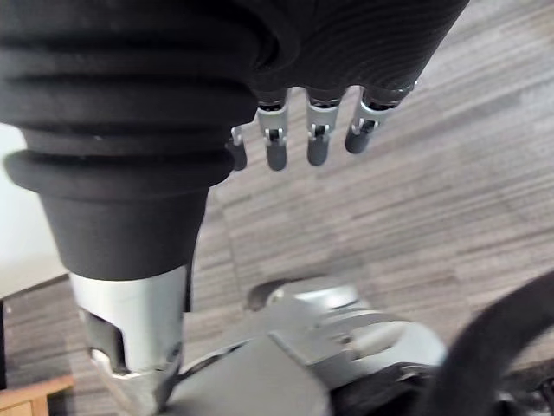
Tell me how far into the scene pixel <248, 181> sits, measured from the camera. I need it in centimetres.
I'd say 60.2cm.
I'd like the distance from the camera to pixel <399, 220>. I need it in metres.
0.510m or so.
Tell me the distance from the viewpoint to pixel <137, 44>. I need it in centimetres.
It's roughly 4.1cm from the lens.
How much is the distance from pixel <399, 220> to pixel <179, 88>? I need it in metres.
Straight line: 0.537m.
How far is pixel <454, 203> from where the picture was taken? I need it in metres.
I'd say 0.489m.
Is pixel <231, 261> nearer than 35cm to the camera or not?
No
